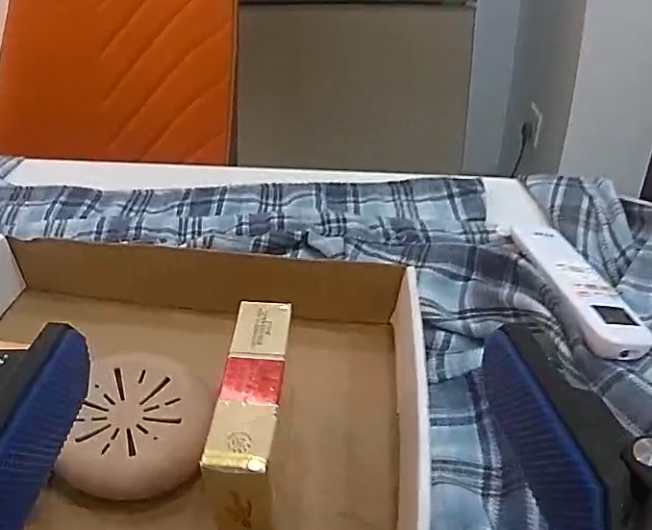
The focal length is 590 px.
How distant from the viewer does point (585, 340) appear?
0.278 metres

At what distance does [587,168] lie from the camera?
1228mm

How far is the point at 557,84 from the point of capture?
1.204 metres

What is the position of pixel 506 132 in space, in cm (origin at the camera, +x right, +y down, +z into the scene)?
(52.7, -37.1, 162.9)

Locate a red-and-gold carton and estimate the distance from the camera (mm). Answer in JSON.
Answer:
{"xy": [249, 415], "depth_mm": 208}

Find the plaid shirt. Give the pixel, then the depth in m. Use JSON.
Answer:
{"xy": [476, 523], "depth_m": 0.225}

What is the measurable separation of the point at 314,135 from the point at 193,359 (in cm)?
87.3

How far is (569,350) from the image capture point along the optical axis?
279 millimetres

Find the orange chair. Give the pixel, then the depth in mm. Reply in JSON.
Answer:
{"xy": [117, 45], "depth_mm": 600}

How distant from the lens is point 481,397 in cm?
27.9

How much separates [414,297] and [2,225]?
297mm

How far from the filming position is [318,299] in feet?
1.057

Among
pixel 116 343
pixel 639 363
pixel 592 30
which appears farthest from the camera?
pixel 592 30

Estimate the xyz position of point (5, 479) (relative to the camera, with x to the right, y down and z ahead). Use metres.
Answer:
(-0.046, 0.034, 0.074)

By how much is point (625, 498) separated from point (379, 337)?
25.0 centimetres

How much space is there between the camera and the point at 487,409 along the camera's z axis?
27.4 cm

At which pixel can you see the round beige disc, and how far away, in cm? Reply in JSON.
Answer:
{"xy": [132, 425], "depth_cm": 24.6}

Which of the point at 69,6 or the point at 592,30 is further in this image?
the point at 592,30

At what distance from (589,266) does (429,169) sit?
2.773 feet

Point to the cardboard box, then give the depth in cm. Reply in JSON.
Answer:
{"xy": [412, 358], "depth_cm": 26.1}

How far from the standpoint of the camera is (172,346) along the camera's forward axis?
309 millimetres

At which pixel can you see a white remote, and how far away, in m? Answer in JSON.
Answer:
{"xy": [579, 290], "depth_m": 0.305}

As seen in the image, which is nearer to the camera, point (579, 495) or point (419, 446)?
point (579, 495)
